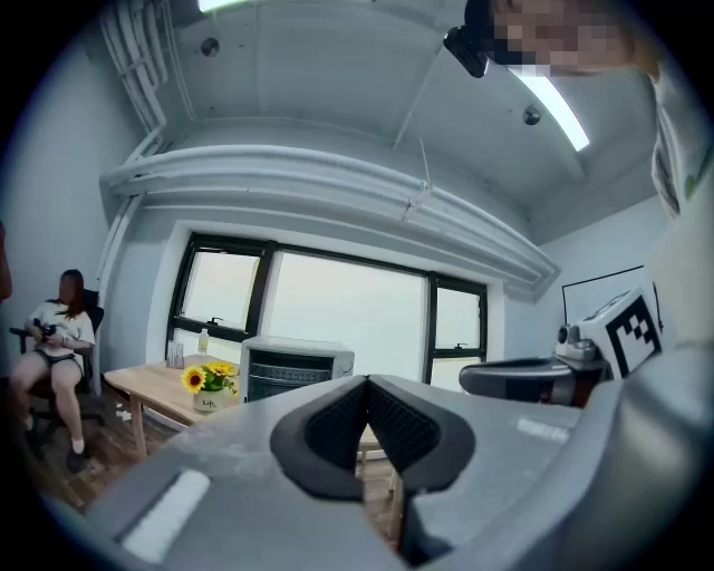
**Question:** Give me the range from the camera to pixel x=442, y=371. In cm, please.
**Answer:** I'd say 158.5 cm.

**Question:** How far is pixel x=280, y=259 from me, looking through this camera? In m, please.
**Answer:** Close to 1.489 m.

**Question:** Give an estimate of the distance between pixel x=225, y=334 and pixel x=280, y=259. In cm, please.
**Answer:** approx 83.9 cm

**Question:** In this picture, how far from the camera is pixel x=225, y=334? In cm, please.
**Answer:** Around 121.5 cm.

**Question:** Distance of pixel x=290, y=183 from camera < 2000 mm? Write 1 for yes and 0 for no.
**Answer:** 1

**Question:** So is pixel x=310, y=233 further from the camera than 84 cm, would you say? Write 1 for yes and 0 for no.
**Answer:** 1

